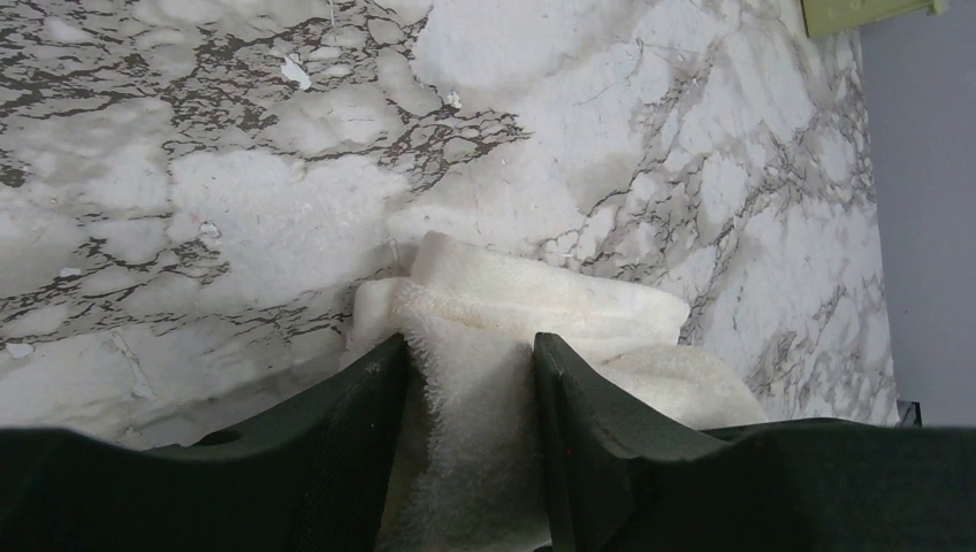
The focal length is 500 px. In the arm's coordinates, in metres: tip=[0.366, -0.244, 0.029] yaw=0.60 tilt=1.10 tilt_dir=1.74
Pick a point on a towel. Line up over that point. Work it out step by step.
Towel: pixel (479, 298)
Where the gripper would land: (468, 344)
Error right in the image ≈ 0.004 m
Error up in the image ≈ 0.014 m
Image right, in the arm's axes = (cos(yaw), sin(yaw)) = (cos(0.60), sin(0.60)) = (0.825, 0.565)
Image up, in the arm's axes = (-sin(yaw), cos(yaw)) = (-0.565, 0.825)
Move = error right × image right + error up × image up = 0.004 × (0.825, 0.565) + 0.014 × (-0.565, 0.825) = (-0.005, 0.014) m
New position = tip + move = (0.366, -0.244) + (-0.005, 0.014) = (0.361, -0.230) m
Distance to move = √((-0.005)² + 0.014²) = 0.015 m
Lined up to begin with (within 0.02 m)? 0.015 < 0.02, so yes
